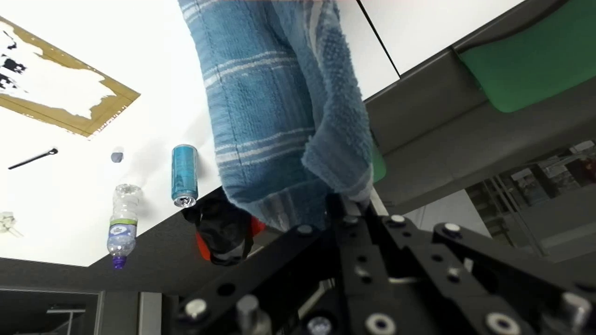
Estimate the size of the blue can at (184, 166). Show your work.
Actual size ≈ 17.4 cm
Endpoints: (184, 144), (184, 207)
Apparent size = 207 - 144 = 63 px
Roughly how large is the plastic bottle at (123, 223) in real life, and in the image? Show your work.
Actual size ≈ 25.0 cm
Endpoints: (118, 268), (128, 184)
Apparent size = sqrt((128 - 118)^2 + (268 - 184)^2) = 85 px
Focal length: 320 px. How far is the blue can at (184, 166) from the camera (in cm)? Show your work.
Distance = focal length * actual size / apparent size = 320 * 17.4 / 63 = 88.4 cm
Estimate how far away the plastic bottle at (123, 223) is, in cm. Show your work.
Distance = focal length * actual size / apparent size = 320 * 25.0 / 85 = 94.1 cm
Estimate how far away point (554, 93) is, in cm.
98.0
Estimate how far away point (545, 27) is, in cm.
103.9
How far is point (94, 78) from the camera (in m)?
0.652
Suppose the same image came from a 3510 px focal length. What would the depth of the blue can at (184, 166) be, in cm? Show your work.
Distance = focal length * actual size / apparent size = 3510 * 17.4 / 63 = 969.4 cm
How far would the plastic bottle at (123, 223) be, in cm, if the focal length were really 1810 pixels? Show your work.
Distance = focal length * actual size / apparent size = 1810 * 25.0 / 85 = 532.4 cm
